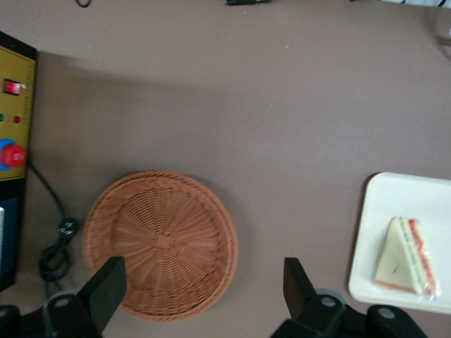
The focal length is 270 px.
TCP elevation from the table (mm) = 384
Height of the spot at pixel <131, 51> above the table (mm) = 0
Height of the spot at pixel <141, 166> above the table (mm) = 0
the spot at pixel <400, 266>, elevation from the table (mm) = 24
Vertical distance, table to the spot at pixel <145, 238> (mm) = 15
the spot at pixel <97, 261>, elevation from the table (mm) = 42
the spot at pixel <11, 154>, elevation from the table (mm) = 75
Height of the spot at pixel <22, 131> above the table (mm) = 33
